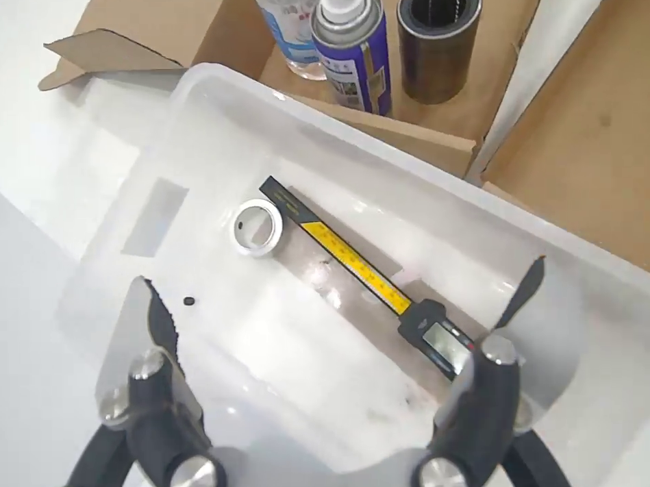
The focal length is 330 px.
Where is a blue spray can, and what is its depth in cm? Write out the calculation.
Pixel: (350, 44)
Edges: (313, 44), (387, 38)
Span in pixels = √((387 − 313)² + (44 − 38)²) = 74 px
Physical span ≈ 4.4 cm
Depth = focal length × physical span ÷ span in pixels = 330 × 4.4 ÷ 74 = 19.6 cm
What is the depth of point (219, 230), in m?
0.295
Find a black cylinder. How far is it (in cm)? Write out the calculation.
Pixel: (440, 38)
Edges: (399, 38), (475, 38)
Span in pixels = 475 − 399 = 76 px
Physical span ≈ 4.7 cm
Depth = focal length × physical span ÷ span in pixels = 330 × 4.7 ÷ 76 = 20.4 cm
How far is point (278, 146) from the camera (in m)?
0.275
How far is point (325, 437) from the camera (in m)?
0.251
